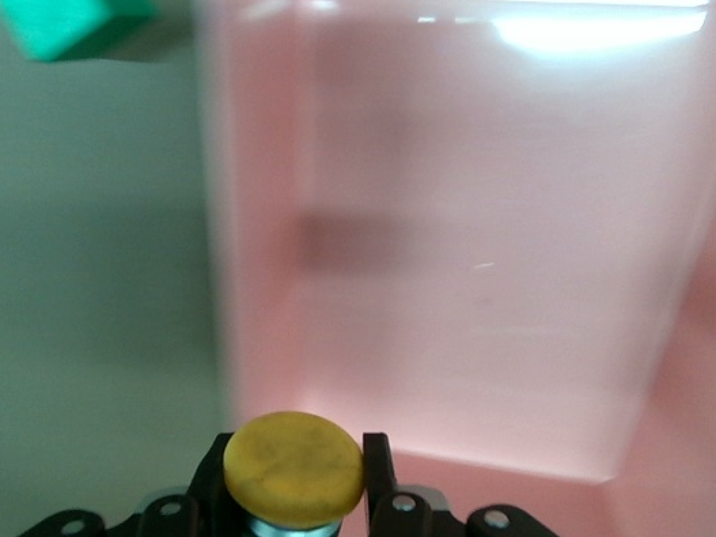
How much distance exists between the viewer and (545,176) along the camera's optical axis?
0.925 feet

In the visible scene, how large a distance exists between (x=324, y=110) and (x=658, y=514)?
0.289 m

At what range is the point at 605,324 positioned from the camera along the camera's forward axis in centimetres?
31.1

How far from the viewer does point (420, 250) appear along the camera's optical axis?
31.2 cm

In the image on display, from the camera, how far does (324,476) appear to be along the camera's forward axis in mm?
128

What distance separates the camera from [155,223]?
0.338m

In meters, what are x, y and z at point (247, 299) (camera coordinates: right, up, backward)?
(-0.056, -0.016, -0.264)

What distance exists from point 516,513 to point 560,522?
0.264 m

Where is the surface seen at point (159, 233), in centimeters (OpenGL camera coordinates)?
(-13.1, 2.3, -34.0)

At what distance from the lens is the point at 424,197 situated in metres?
0.299

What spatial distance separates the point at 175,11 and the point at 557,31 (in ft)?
0.649

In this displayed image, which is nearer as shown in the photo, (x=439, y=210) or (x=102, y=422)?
(x=439, y=210)

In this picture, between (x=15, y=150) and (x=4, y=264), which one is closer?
(x=15, y=150)

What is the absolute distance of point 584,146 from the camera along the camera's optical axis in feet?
0.892

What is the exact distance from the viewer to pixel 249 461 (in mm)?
130

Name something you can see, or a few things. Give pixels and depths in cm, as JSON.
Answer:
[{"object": "pink tray", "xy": [469, 278], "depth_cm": 31.4}]

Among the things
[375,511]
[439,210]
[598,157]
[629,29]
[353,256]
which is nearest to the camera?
[375,511]

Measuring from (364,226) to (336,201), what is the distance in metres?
0.022
